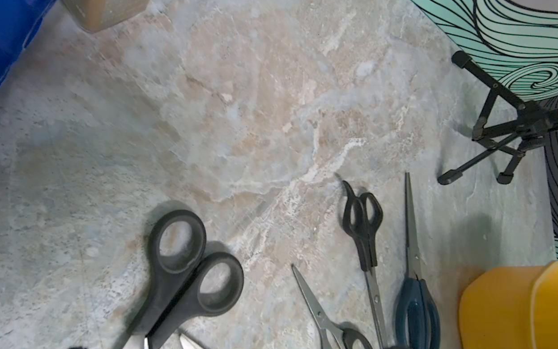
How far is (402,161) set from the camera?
13.30 inches

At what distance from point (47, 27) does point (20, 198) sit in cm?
8.1

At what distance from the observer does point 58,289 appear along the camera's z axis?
0.406ft

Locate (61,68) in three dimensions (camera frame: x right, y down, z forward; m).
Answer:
(-0.110, -0.050, 0.140)

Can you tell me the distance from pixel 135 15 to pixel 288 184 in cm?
14.3

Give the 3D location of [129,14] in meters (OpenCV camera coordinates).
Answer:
(-0.082, -0.082, 0.158)

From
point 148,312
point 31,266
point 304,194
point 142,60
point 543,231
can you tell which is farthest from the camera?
point 543,231

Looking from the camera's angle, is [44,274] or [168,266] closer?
[44,274]

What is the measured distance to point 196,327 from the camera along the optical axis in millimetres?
165

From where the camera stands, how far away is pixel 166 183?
6.56 inches

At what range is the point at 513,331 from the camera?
314 mm

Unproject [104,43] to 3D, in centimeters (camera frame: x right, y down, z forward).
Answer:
(-9.6, -6.7, 15.6)

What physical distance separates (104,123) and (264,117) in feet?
0.362

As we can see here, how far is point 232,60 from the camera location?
0.698 feet

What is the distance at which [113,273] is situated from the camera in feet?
0.461

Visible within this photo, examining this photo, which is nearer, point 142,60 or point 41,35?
point 41,35

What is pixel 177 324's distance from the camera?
0.491ft

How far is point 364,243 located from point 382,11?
244 mm

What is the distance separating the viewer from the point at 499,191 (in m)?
0.499

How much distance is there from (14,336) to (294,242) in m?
0.167

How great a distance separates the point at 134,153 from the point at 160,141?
0.017 m

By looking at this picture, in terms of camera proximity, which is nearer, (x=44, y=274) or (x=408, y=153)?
(x=44, y=274)

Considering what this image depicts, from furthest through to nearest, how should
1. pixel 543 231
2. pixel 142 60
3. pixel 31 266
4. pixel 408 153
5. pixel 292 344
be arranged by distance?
pixel 543 231 → pixel 408 153 → pixel 292 344 → pixel 142 60 → pixel 31 266
